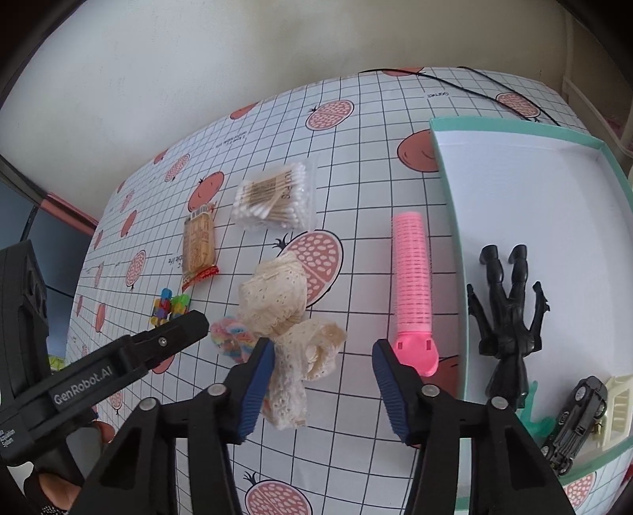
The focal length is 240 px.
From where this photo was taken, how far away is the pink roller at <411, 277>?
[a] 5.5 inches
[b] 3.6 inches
a
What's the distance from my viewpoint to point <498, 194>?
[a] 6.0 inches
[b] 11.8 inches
a
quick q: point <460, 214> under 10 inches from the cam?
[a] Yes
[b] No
a
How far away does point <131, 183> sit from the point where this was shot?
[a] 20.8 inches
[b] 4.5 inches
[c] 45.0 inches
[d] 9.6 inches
a
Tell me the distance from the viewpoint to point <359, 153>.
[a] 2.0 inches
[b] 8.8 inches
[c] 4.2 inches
b
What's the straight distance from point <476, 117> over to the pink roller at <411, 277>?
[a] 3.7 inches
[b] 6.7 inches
b
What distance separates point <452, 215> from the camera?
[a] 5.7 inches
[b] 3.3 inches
a
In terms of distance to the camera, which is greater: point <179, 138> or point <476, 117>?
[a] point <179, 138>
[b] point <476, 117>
a
